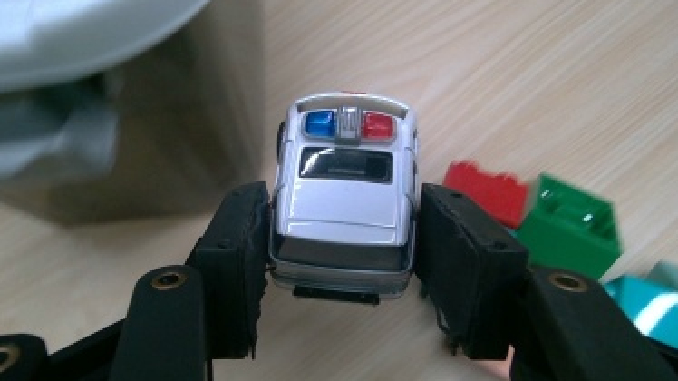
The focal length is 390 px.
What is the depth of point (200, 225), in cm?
19.9
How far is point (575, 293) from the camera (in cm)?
6.5
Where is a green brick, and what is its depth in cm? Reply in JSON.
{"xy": [566, 233], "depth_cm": 14.1}
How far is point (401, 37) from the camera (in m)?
0.24
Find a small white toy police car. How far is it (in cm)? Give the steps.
Pixel: (345, 200)
Edges: (338, 291), (354, 92)
Size in the image = sqrt((354 - 338)^2 + (291 - 92)^2) = 200 px
Physical size ≈ 5.3 cm
Distance = focal length * physical size / size in the image = 390 * 5.3 / 200 = 10.3 cm
